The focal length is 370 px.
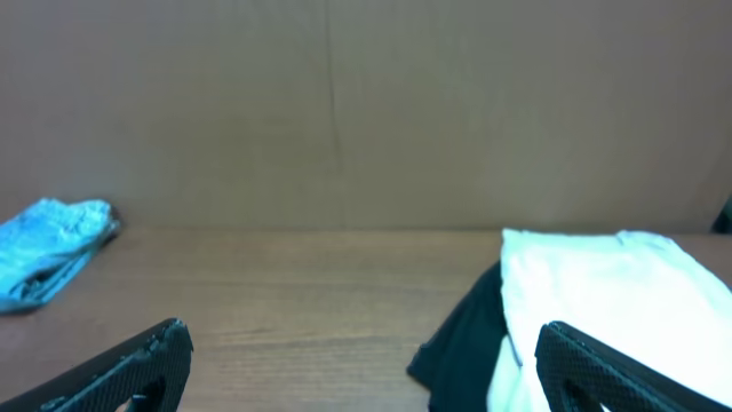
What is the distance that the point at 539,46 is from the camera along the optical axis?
0.516 metres

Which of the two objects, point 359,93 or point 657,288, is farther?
point 359,93

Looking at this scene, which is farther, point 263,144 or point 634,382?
point 263,144

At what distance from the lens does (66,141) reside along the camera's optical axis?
679 millimetres

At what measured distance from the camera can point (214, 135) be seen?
0.639 metres

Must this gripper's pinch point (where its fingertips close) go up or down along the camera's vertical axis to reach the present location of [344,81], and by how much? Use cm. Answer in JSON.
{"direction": "up", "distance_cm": 22.2}

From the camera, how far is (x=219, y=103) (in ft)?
1.991

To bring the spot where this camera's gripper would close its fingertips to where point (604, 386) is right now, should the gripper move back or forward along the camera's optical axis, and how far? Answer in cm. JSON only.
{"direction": "back", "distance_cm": 2.5}

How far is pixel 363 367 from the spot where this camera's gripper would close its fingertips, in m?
0.390

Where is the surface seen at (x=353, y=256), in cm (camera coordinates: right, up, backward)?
(-1.5, -9.1, -64.3)

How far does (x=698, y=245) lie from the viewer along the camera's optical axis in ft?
1.995

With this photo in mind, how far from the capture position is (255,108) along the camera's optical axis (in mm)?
605

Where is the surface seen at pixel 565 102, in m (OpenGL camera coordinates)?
(0.304, 0.153, -0.553)

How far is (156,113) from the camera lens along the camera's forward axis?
0.629 meters

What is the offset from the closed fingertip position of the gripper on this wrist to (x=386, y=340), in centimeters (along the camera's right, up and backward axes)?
(3.1, -14.2, -38.9)

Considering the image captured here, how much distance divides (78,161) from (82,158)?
1.5cm

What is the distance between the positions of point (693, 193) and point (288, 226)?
71.0 cm

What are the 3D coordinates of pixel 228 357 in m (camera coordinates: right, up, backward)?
(-0.173, -0.197, -0.475)

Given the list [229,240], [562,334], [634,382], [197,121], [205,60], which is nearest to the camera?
[634,382]

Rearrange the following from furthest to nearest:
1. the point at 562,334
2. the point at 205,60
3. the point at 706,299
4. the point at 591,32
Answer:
the point at 205,60, the point at 591,32, the point at 706,299, the point at 562,334

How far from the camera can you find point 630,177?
608mm

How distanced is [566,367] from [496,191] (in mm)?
597

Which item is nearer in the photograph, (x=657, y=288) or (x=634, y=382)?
(x=634, y=382)

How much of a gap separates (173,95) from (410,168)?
0.412 m

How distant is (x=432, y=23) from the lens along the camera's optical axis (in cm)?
51.3

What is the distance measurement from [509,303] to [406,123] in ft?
1.011

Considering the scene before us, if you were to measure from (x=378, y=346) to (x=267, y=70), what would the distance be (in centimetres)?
43.3
